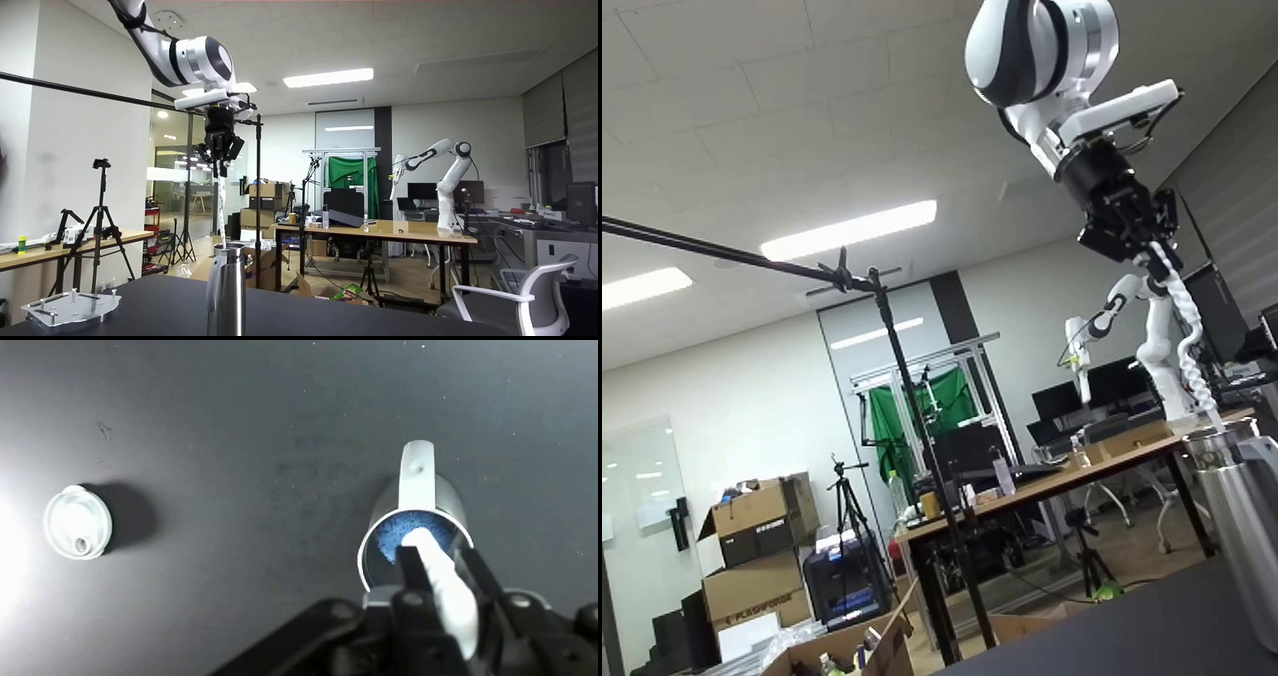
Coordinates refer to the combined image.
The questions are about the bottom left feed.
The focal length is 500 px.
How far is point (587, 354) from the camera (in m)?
0.525
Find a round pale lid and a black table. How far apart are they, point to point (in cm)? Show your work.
Round pale lid: at (78, 523), depth ≈ 62.6 cm
Black table: at (239, 400), depth ≈ 58.3 cm
Gap in the image plane ≈ 25.5 cm
Depth gap = 62.6 - 58.3 = 4.3 cm
Straight-line distance = √(gap in the image plane² + depth gap²) = √(25.5² + 4.3²) = 25.9 cm
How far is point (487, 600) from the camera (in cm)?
13.5
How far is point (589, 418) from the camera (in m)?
0.538
